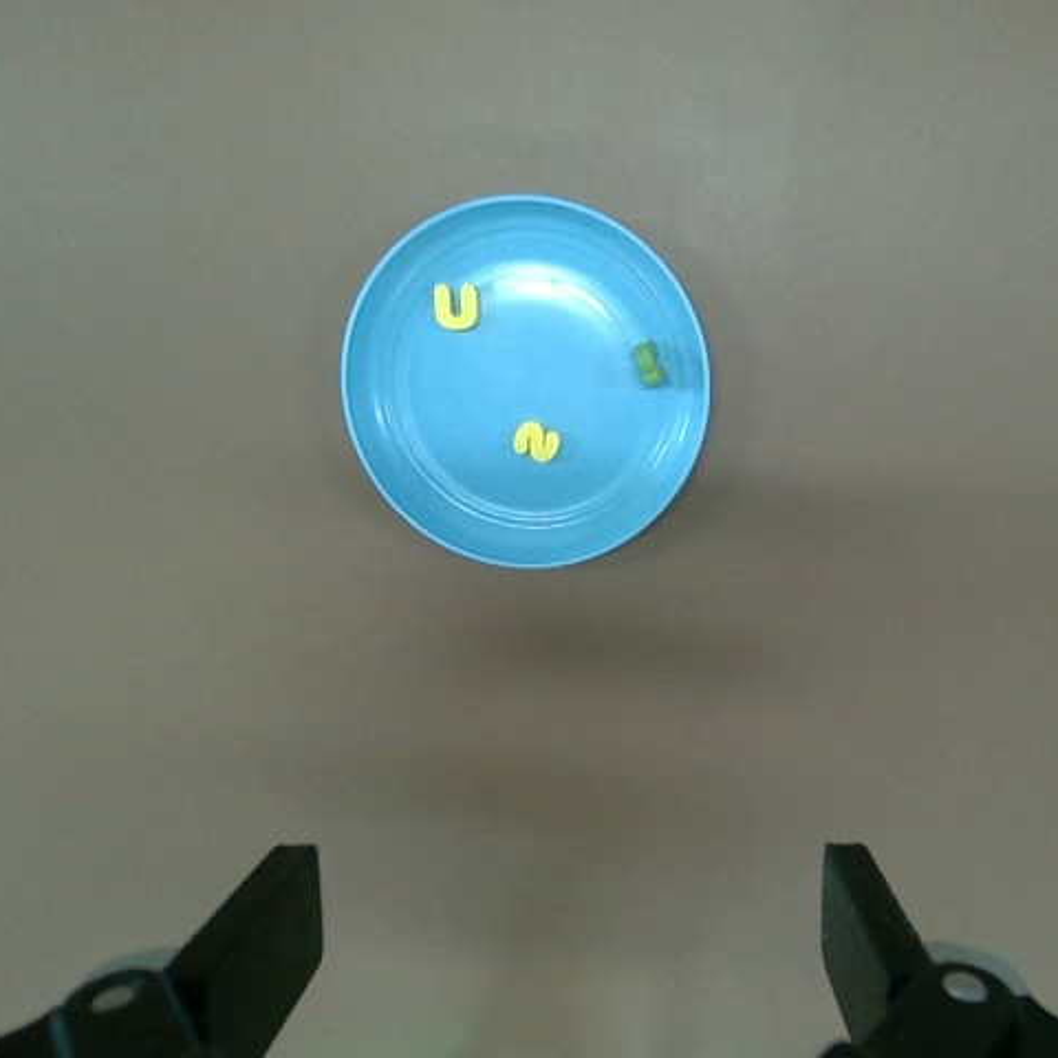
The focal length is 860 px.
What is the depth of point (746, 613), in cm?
51.0
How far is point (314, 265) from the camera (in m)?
0.465
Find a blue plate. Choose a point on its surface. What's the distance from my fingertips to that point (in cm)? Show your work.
Where the fingertips would meet: at (574, 861), depth ≈ 16.4 cm
Blue plate: at (457, 397), depth ≈ 47.7 cm
Forward = object depth - fingertip depth = 47.7 - 16.4 = 31.3 cm
Right of the fingertips ≈ -8.5 cm
Down from the fingertips ≈ -14.1 cm
Total distance = sqrt(forward^2 + right^2 + down^2) = sqrt(31.3^2 + (-8.5)^2 + (-14.1)^2) = 35.4 cm
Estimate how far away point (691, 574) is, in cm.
50.5
